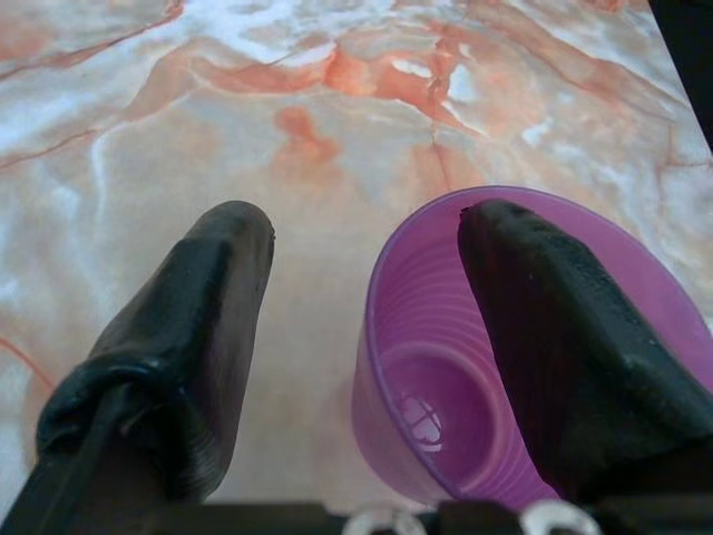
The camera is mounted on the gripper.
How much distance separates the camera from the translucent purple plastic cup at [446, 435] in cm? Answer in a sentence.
The distance between the lens and the translucent purple plastic cup at [446, 435] is 15.6 cm.
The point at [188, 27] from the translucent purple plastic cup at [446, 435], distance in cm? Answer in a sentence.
Measured in 3D, the distance from the point at [188, 27] to the translucent purple plastic cup at [446, 435] is 25.4 cm.
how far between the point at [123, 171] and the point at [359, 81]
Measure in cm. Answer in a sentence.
The segment joining the point at [123, 171] and the point at [359, 81] has a length of 13.5 cm.
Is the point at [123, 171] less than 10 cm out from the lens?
no
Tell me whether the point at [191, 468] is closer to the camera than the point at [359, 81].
yes
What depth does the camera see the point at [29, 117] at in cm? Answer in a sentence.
Along the camera's viewing axis, the point at [29, 117] is 20.4 cm out.
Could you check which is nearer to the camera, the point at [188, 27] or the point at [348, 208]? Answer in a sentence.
Of the two, the point at [188, 27] and the point at [348, 208], the one nearest the camera is the point at [348, 208].
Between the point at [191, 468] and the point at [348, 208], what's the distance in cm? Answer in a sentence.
The direct distance between the point at [191, 468] and the point at [348, 208] works out to 15.1 cm.
